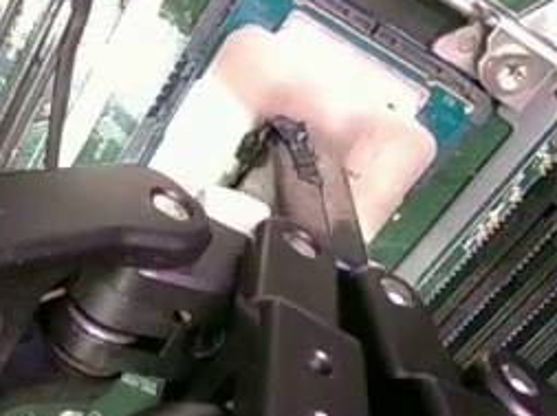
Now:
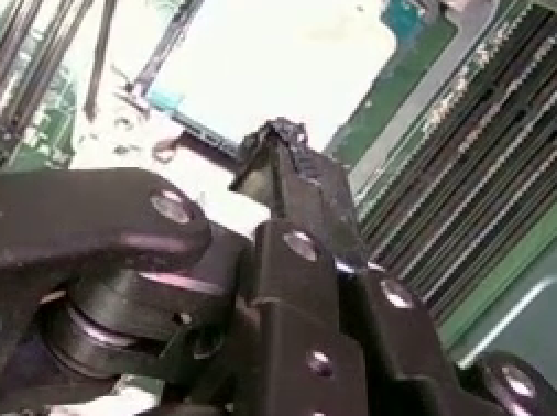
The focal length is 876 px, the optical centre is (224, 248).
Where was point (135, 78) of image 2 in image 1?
hidden
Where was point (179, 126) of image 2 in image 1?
hidden
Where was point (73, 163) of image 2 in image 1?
hidden
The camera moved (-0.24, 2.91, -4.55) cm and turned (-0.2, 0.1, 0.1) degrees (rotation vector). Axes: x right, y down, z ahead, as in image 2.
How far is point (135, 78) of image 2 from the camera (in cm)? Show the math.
Same point in image 1: hidden, so can't triangulate
Depth ≈ 21.3 cm
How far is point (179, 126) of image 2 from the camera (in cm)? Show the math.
Same point in image 1: hidden, so can't triangulate
Depth ≈ 21.7 cm
